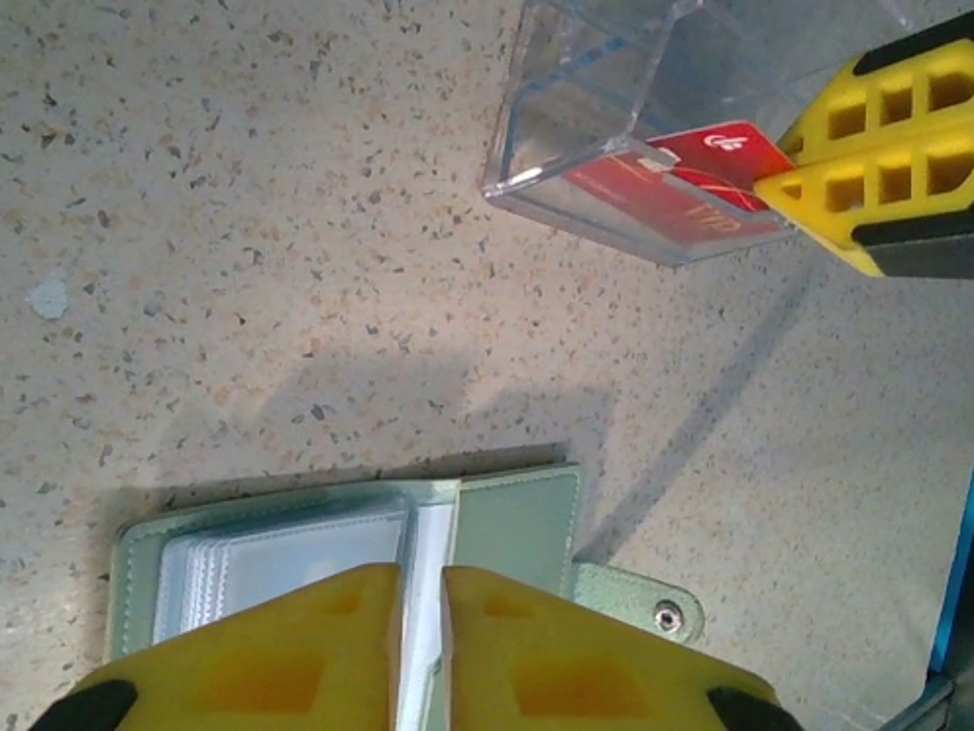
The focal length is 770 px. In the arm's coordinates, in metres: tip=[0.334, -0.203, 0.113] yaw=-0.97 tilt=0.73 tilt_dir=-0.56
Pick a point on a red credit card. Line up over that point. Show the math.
Red credit card: at (676, 179)
Going straight down, the gripper lands at: (133, 407)
Gap right in the picture: about 0.143 m
Gap up in the picture: about 0.050 m
Picture right, in the arm's axes = (cos(yaw), sin(yaw)) = (cos(-0.97), sin(-0.97)) = (0.565, -0.825)
Picture up, in the arm's axes = (-sin(yaw), cos(yaw)) = (0.825, 0.565)
Move = gap right * picture right + gap up * picture up = 0.143 * (0.565, -0.825) + 0.050 * (0.825, 0.565) = (0.122, -0.090) m
Target = tip + move = (0.334, -0.203) + (0.122, -0.090) = (0.456, -0.293) m
Length of the move = sqrt(0.122^2 + (-0.090)^2) = 0.152 m
Lined up already (within 0.02 m)? 0.152 >= 0.02, so no
